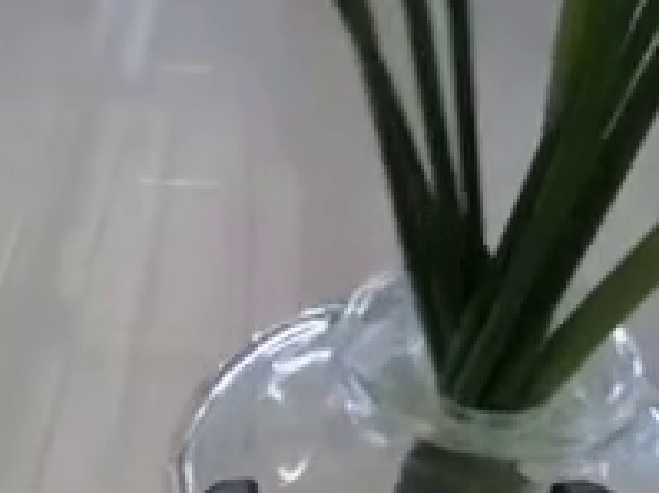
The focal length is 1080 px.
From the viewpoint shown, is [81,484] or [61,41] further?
[61,41]

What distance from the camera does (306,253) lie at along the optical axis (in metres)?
0.304

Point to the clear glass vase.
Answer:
(438, 451)

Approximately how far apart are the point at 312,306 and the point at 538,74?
16.9 cm

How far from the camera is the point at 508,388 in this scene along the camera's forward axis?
0.119 metres

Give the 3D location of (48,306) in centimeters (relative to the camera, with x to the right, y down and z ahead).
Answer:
(-7.2, 1.6, 27.4)

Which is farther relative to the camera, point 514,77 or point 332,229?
point 514,77

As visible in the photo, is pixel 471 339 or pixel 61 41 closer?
pixel 471 339

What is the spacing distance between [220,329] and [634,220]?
13.8 centimetres

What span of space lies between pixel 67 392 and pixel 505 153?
0.175 meters

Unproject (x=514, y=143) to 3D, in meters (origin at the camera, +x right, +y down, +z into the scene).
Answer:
(0.062, -0.034, 0.365)

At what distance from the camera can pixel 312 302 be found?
28.6 cm

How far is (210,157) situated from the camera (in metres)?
0.341

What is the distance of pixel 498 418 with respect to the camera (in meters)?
0.120

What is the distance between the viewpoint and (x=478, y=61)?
0.413 meters

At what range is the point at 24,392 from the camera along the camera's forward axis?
248 mm

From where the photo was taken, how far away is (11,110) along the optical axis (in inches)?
13.85

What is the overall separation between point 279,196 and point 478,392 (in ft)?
0.695
